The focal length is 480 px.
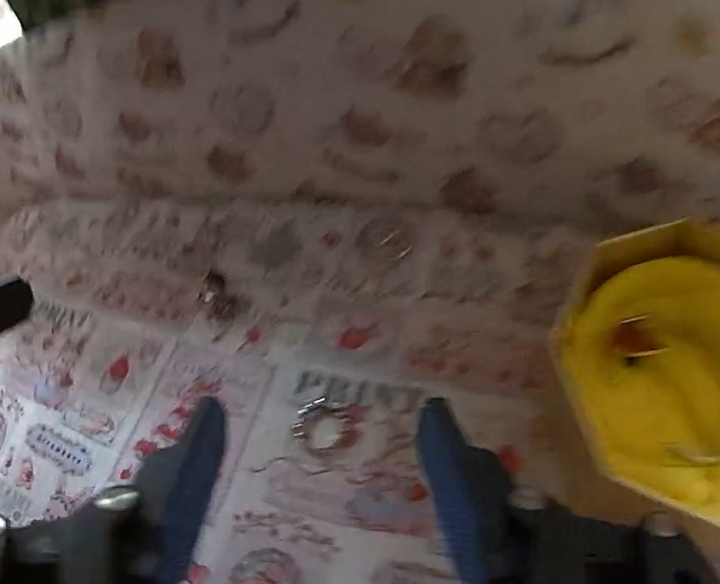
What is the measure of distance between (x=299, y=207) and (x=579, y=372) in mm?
169

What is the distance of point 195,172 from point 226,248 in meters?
0.056

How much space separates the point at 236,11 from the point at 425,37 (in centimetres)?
8.0

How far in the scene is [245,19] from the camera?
0.171 m

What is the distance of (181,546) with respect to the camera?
0.075 meters

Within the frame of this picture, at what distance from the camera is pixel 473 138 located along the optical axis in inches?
7.72

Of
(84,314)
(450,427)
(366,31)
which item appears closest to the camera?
(450,427)

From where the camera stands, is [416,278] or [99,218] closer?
[416,278]

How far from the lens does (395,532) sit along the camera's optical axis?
0.477 ft

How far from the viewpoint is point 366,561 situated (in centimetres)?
14.1

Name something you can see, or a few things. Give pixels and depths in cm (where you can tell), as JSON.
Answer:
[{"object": "octagonal box", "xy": [704, 376], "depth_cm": 14.2}, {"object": "thin ring", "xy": [386, 240]}]

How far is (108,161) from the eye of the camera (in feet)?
0.867

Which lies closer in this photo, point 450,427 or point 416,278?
point 450,427

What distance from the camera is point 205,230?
0.253 meters

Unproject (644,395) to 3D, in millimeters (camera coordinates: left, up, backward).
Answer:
(-99, -36, -139)

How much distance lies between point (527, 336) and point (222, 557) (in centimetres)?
14.7

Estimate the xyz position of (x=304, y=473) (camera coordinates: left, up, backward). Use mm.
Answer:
(20, -67, -165)

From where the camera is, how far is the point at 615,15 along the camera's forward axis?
131 mm
